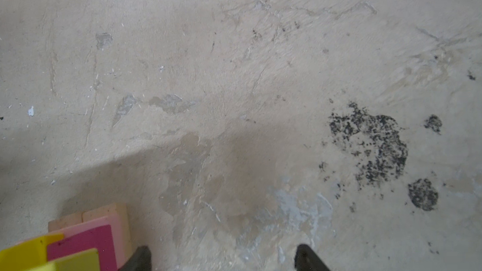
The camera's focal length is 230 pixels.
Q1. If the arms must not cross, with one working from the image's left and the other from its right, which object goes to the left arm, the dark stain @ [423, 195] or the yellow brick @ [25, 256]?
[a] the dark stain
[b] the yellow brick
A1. [b] the yellow brick

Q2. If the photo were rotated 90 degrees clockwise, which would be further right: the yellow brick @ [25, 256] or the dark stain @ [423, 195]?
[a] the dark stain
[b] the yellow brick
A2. [a] the dark stain

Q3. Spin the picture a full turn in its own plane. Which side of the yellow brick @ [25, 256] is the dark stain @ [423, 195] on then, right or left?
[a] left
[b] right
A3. [b] right

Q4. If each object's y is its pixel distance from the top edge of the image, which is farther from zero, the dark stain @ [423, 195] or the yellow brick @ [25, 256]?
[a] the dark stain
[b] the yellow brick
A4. [b] the yellow brick

